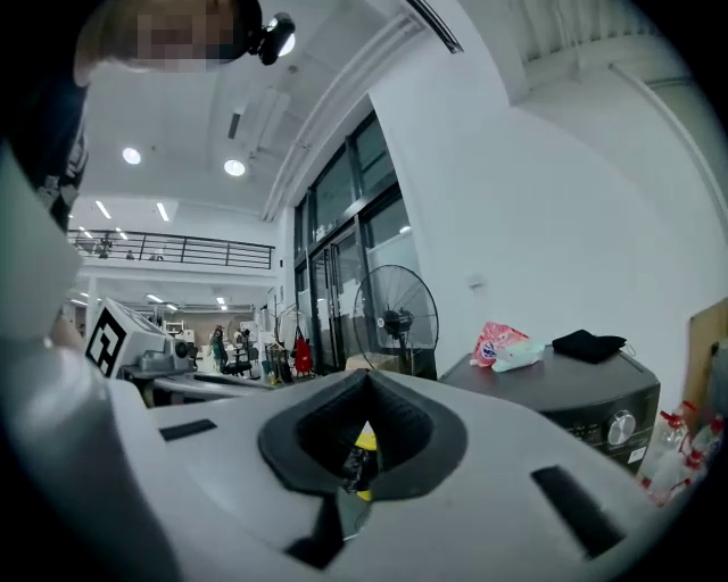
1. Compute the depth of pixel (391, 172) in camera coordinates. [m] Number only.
1.89
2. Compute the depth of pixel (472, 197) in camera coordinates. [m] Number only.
1.00
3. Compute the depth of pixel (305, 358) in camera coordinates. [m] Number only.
2.85
